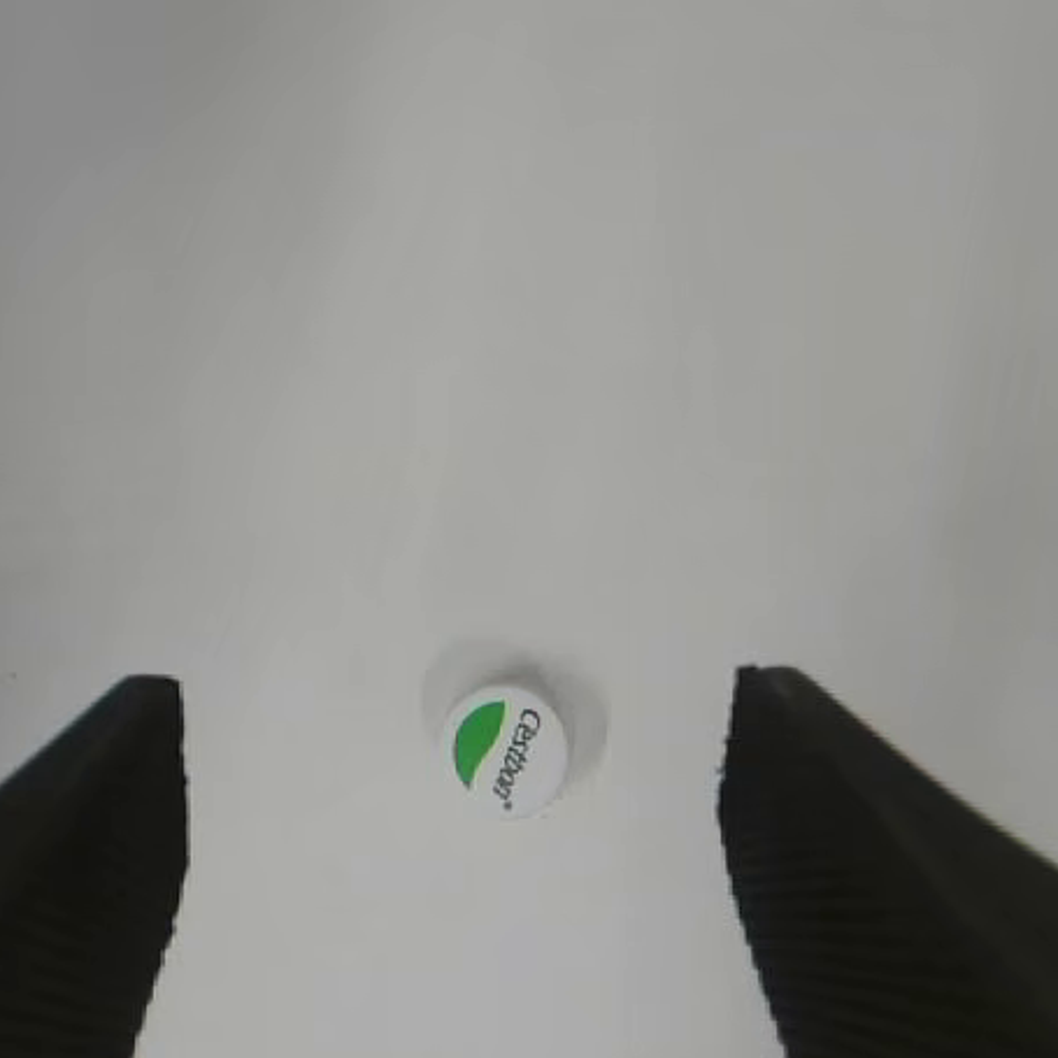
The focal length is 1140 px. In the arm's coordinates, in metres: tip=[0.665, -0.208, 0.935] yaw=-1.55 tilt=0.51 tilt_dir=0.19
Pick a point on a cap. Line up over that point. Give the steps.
Cap: at (503, 752)
Going straight down, the gripper lands at: (504, 675)
Error right in the image ≈ 0.000 m
Error up in the image ≈ -0.017 m
Image right, in the arm's axes = (cos(yaw), sin(yaw)) = (cos(-1.55), sin(-1.55)) = (0.021, -1.000)
Image up, in the arm's axes = (-sin(yaw), cos(yaw)) = (1.000, 0.021)
Move = error right · image right + error up · image up = 0.000 · (0.021, -1.000) + (-0.017) · (1.000, 0.021) = (-0.017, 0.000) m
Goal = tip + move = (0.665, -0.208) + (-0.017, 0.000) = (0.648, -0.208) m
Length of the move = √((-0.017)² + 0.000²) = 0.017 m
Lined up to begin with (within 0.02 m)? 0.017 < 0.02, so yes
